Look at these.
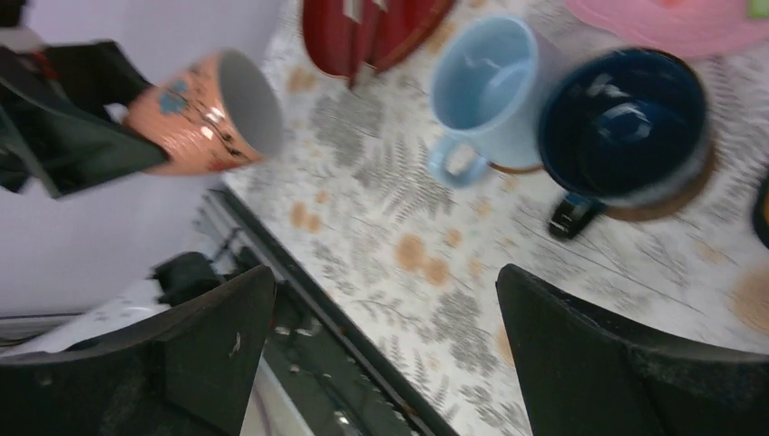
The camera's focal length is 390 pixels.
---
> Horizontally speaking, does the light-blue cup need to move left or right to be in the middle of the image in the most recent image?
left
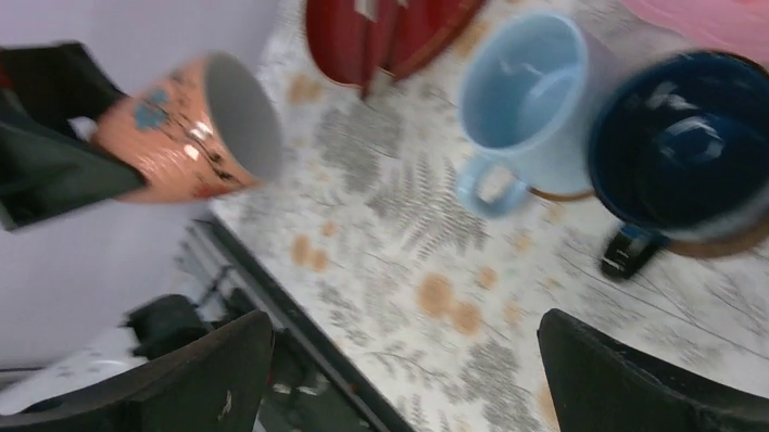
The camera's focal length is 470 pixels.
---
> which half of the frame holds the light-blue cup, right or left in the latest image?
right
